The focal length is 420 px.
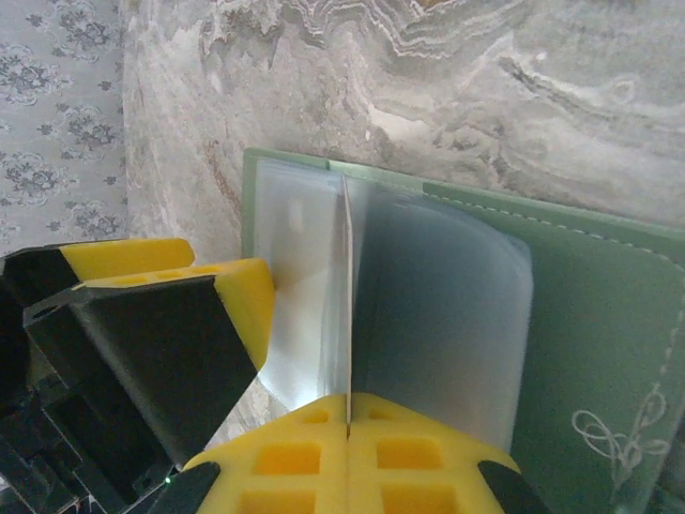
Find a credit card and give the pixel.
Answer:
(348, 289)

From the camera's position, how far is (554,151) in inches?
3.04

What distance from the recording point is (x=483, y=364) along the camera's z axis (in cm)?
8.6

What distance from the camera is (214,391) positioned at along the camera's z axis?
12.7 centimetres

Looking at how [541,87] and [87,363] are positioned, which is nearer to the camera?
[541,87]

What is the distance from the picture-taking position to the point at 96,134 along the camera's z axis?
20.34 inches

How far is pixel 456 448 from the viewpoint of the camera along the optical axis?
0.221ft

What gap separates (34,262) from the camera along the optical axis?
0.634ft

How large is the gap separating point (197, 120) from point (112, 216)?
371mm

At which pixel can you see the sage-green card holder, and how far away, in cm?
(599, 311), 7.3 cm

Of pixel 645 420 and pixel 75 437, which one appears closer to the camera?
pixel 645 420

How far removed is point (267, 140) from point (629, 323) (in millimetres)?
148

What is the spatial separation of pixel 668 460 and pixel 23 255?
9.38 inches

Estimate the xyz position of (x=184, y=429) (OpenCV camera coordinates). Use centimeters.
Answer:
(-4.6, 5.0, 12.1)

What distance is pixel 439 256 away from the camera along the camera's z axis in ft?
0.31

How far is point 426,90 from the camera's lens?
4.02 inches

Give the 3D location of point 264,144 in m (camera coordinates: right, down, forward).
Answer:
(-0.034, -0.049, 0.178)

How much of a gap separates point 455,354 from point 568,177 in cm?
4.3
